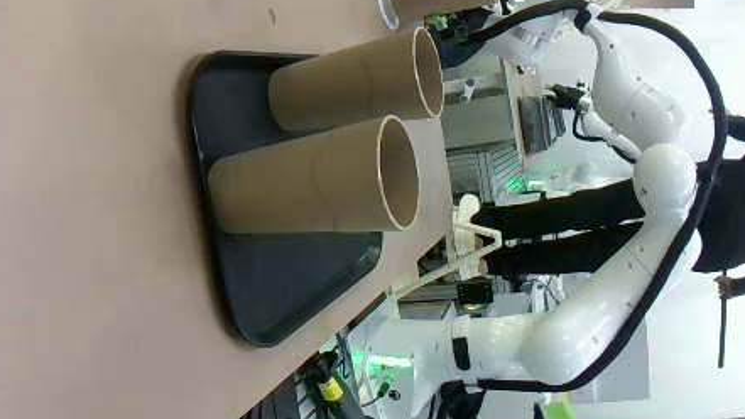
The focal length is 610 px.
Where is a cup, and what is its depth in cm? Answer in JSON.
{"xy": [384, 76], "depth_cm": 51.7}
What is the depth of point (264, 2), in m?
0.59
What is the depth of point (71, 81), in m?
0.35
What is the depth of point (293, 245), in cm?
61.0
